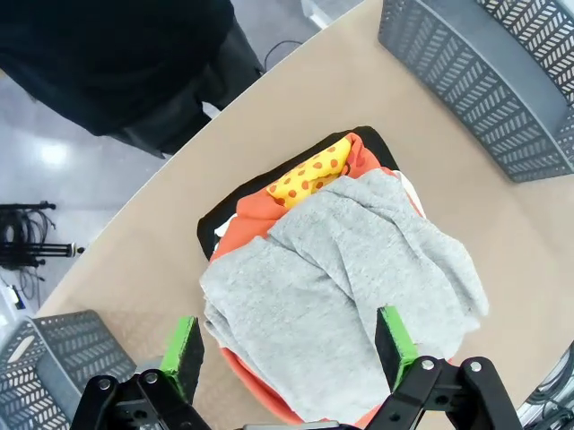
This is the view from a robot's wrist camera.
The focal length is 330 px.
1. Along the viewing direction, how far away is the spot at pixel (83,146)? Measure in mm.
1353 mm from the camera.
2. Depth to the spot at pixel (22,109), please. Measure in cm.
The depth is 141.3 cm.
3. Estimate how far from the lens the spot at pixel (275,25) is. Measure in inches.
Around 52.1 in.
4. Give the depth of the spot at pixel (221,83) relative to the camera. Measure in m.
Close to 0.576 m.
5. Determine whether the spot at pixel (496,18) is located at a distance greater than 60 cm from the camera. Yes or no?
No
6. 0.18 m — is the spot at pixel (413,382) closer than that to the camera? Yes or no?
Yes
